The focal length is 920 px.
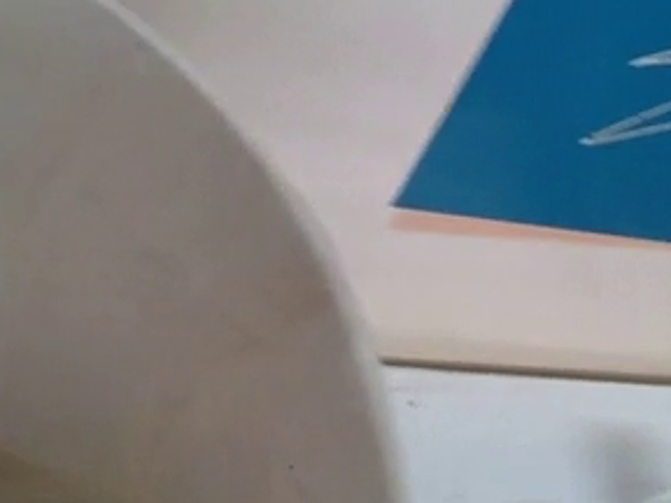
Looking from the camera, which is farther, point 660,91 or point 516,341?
point 516,341

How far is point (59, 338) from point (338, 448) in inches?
3.84

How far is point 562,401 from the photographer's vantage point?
0.52 meters

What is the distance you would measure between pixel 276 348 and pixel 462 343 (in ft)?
1.12

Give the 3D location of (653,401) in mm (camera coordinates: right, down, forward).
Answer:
(186, 87, 532)

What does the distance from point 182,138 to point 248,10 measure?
13.1cm

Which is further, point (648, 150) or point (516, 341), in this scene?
point (516, 341)

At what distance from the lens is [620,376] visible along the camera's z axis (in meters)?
0.54

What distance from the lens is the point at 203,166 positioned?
0.17 m

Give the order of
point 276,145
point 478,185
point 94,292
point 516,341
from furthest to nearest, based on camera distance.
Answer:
point 516,341
point 478,185
point 276,145
point 94,292

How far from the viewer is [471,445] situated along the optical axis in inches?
19.16

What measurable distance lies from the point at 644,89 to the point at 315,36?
12.6cm

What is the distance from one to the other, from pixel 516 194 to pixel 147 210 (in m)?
0.23

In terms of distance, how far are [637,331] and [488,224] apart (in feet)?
0.49

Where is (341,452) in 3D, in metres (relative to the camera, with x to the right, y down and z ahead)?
(0.001, 0.033, 0.156)

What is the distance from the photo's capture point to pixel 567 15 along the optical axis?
298 millimetres

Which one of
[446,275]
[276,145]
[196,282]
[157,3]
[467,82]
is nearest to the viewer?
[196,282]

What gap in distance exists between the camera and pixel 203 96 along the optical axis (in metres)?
0.17

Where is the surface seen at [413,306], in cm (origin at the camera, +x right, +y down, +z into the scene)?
(4.0, 2.7, 46.4)

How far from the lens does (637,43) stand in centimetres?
31.1

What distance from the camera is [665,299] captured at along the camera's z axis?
47.2 centimetres

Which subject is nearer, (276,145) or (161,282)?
(161,282)

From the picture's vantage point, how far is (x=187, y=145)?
17.6 cm
